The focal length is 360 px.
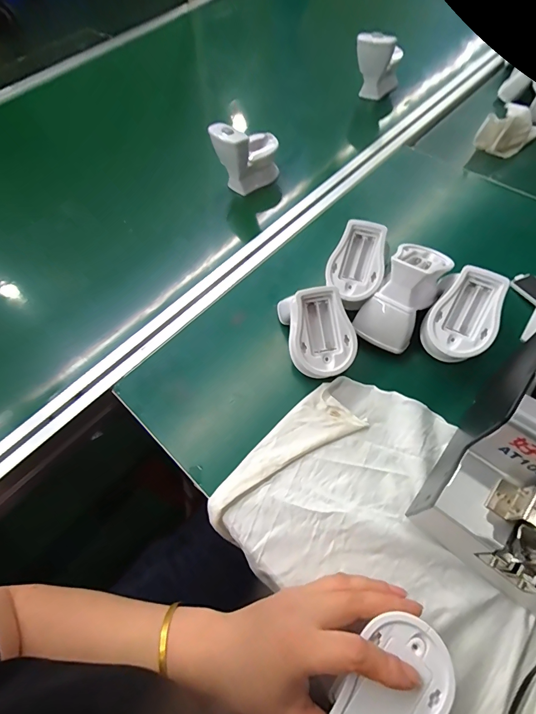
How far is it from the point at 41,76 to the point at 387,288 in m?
0.959

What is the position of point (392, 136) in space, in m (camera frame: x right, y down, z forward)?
(0.213, -0.377, 0.608)

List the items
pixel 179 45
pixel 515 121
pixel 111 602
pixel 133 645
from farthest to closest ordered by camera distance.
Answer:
pixel 179 45
pixel 515 121
pixel 111 602
pixel 133 645

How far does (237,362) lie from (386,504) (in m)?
0.320

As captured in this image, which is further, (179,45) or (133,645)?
(179,45)

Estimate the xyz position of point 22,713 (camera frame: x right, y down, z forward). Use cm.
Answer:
(-12.4, 18.1, 18.0)

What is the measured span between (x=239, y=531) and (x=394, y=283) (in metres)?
0.296

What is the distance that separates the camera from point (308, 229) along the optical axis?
0.535 meters

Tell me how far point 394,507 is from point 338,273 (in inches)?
9.85

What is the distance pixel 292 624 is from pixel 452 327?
1.005 ft

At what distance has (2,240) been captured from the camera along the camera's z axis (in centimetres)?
65.3

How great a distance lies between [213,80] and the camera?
1.166 metres

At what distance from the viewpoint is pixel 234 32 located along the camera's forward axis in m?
1.115

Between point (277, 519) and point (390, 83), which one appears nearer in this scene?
point (277, 519)

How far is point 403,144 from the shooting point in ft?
1.954

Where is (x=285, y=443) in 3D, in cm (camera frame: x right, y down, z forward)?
(1.9, 9.0, 36.9)

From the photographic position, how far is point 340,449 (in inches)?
14.34

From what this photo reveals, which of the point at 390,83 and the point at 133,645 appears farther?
the point at 390,83

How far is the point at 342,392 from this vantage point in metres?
0.394

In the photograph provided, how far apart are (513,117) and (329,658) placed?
28.30 inches

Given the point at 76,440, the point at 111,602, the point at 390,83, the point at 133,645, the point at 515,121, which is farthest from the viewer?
the point at 390,83

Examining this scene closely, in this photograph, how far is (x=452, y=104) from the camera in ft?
2.102

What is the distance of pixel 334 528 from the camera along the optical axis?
0.327 metres
